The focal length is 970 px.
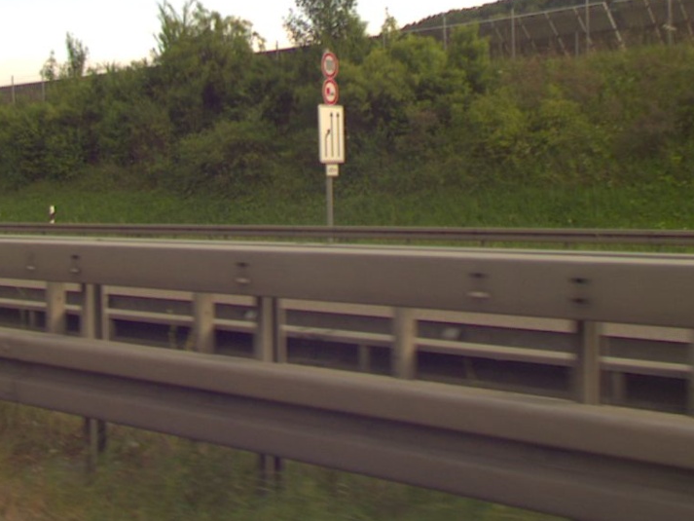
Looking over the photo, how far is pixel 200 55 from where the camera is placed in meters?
39.8

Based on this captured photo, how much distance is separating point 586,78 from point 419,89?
513 centimetres

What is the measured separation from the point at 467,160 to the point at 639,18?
9.05 meters

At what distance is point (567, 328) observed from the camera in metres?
3.27

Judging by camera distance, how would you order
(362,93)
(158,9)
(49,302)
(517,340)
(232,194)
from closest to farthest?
(517,340), (49,302), (362,93), (232,194), (158,9)

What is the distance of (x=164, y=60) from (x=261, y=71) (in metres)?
5.16

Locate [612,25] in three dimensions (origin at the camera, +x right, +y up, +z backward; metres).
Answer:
(9.07, 7.91, -34.72)

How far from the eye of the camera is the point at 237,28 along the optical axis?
4084cm

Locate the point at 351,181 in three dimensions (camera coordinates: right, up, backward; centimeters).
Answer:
(9, 247, -3151)

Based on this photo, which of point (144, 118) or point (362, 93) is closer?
point (362, 93)

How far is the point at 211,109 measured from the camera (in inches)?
1549

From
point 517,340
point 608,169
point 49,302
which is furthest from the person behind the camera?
point 608,169

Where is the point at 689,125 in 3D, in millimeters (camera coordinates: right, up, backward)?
(8845, 3488, -26737)

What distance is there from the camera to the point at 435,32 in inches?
1469

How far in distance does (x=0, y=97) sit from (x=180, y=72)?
1338cm

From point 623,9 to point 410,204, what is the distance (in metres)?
10.7

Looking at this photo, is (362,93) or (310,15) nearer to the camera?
(362,93)

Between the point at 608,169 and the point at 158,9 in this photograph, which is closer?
the point at 608,169

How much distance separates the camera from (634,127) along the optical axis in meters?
26.3

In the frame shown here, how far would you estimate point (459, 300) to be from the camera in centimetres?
329

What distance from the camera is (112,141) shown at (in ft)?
123

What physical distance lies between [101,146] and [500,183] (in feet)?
56.6

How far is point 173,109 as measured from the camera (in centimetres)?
3718
